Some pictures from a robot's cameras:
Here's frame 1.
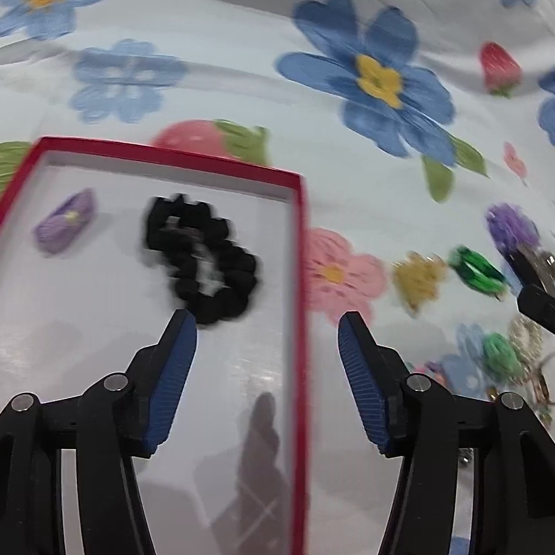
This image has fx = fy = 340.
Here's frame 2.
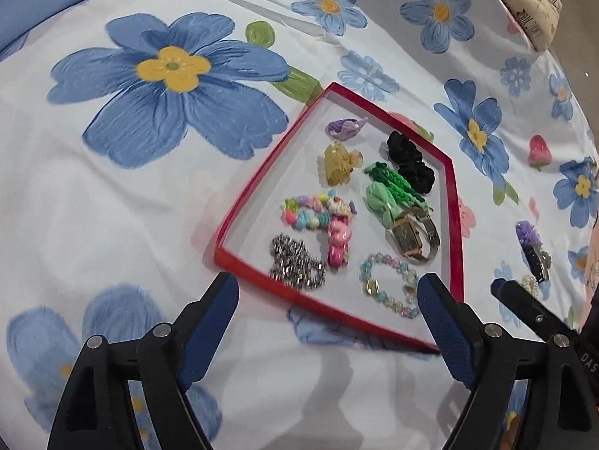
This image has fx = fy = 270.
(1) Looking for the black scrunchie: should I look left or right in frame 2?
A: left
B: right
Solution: B
